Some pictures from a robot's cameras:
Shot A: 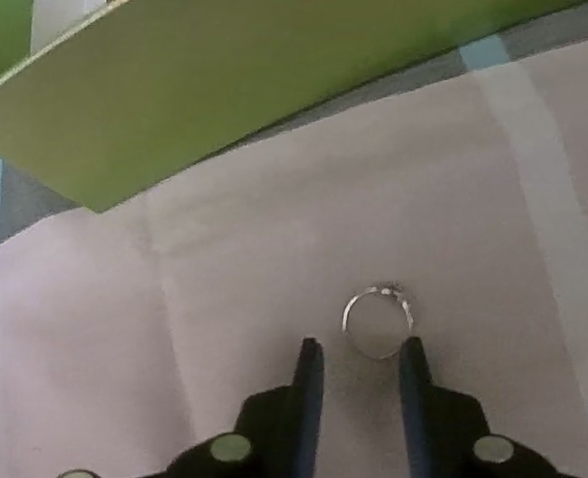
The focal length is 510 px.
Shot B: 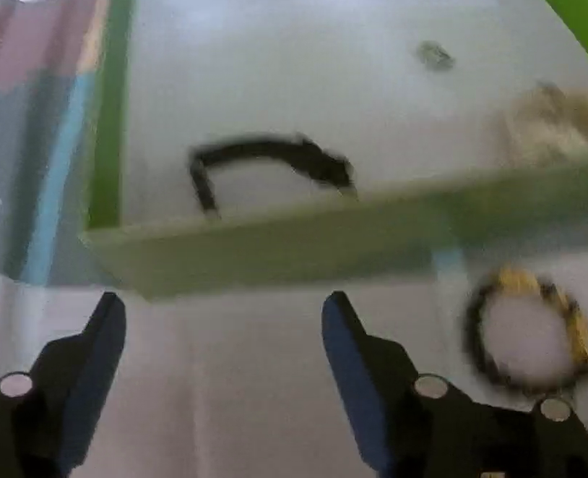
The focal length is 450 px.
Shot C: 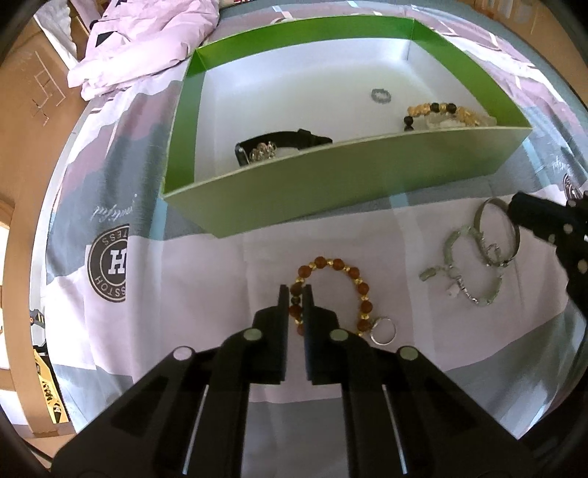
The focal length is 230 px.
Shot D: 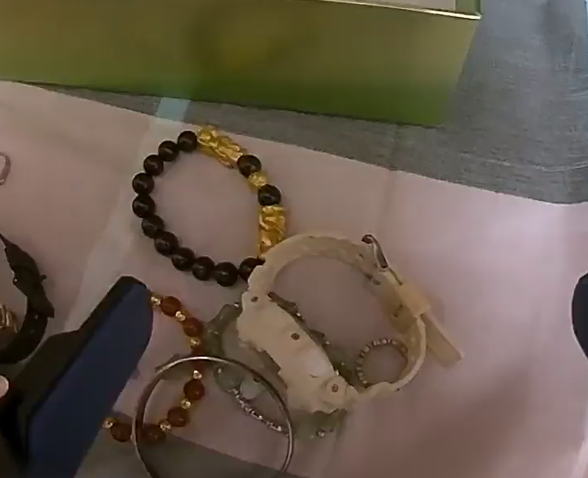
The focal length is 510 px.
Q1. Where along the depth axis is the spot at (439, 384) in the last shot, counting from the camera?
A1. 181 mm.

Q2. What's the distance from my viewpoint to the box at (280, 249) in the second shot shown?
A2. 164 mm.

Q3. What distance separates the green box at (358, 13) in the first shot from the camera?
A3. 124 mm.

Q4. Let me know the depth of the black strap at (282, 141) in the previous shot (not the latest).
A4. 176 mm.

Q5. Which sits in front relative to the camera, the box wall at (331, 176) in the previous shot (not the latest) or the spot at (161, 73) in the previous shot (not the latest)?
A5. The box wall at (331, 176) in the previous shot (not the latest).

